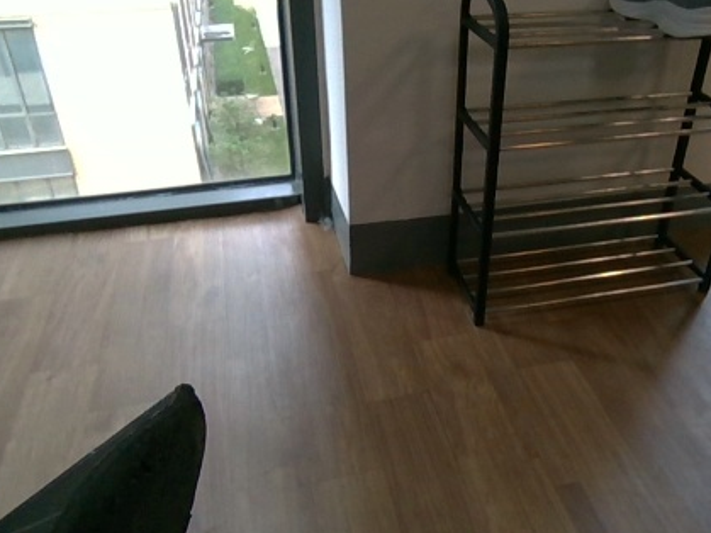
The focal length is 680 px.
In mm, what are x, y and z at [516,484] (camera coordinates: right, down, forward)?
(209, 282, 861)

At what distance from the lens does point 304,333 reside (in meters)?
1.16

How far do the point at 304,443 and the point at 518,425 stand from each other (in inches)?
11.87

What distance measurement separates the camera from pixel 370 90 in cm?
111.9

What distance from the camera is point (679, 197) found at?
52.55 inches

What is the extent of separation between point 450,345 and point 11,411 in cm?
67.3

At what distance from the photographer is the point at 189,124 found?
62.57 inches

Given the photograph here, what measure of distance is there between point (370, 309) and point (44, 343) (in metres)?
0.55

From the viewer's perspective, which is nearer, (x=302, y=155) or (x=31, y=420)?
(x=31, y=420)

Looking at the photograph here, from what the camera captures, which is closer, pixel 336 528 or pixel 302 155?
pixel 336 528

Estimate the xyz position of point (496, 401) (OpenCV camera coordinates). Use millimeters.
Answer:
(209, 199, 989)

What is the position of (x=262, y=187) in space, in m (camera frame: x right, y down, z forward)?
(-0.214, -0.183, 1.599)

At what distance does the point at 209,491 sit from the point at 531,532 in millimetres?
410

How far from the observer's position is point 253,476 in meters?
0.90

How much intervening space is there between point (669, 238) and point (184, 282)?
945 millimetres

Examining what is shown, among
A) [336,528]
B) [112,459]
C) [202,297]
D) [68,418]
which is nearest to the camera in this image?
[112,459]

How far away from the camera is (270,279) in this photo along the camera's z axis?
1302 mm

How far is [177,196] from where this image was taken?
1.59 metres

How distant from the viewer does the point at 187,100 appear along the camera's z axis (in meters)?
1.56

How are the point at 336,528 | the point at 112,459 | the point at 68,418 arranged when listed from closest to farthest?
1. the point at 112,459
2. the point at 336,528
3. the point at 68,418

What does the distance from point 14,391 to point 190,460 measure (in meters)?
1.12

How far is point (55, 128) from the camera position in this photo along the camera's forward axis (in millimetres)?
1551

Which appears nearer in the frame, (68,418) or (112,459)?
(112,459)
